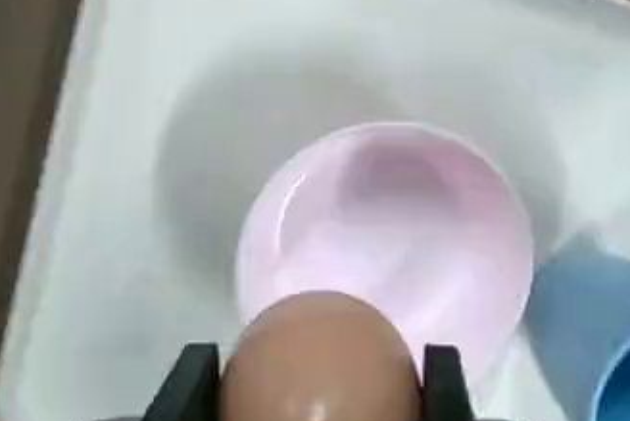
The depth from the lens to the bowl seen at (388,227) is 12.8 in.
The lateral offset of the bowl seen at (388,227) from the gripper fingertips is 0.6 in right.
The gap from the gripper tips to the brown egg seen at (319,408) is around 1.1 in.
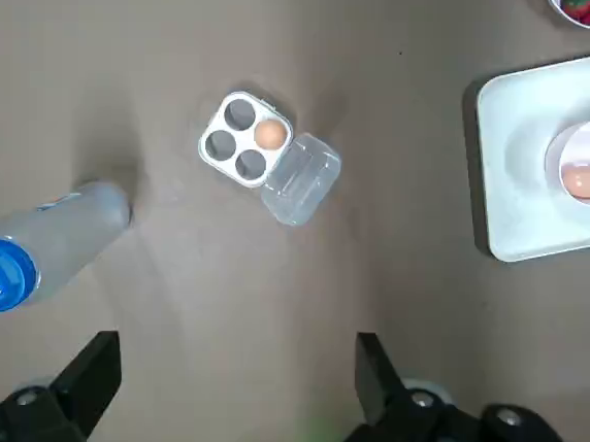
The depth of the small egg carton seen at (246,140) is 20.4 in.
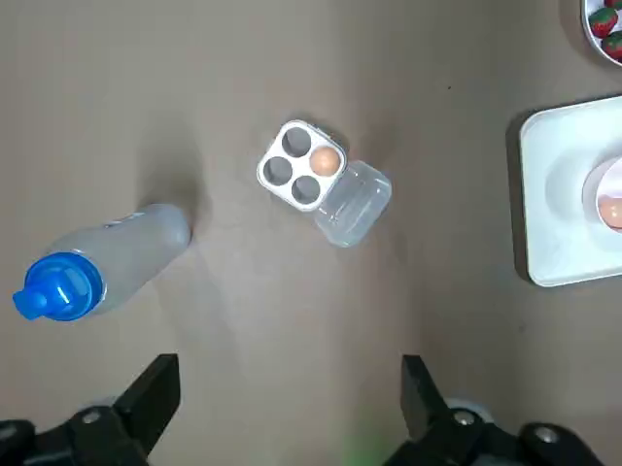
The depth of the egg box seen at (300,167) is 20.3 in.
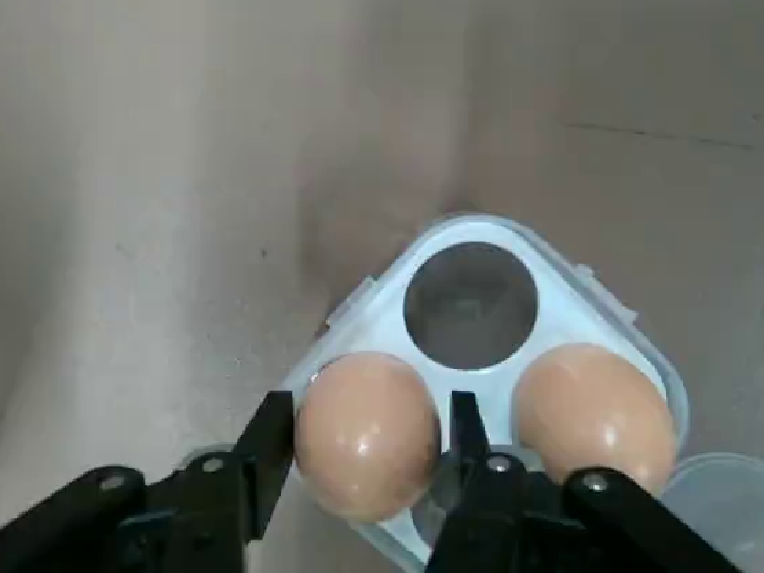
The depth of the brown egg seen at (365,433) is 5.1 in.
